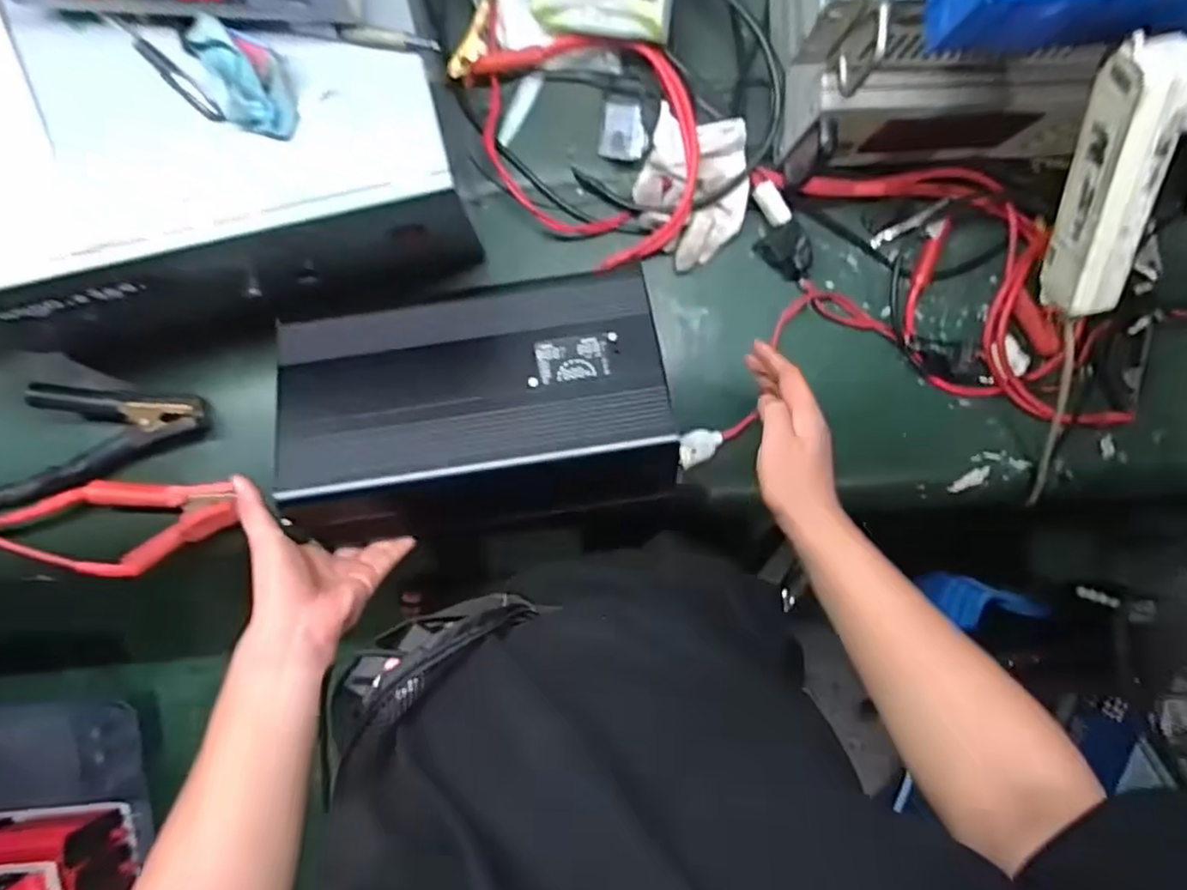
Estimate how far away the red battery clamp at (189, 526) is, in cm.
67.2
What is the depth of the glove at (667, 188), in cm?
64.9
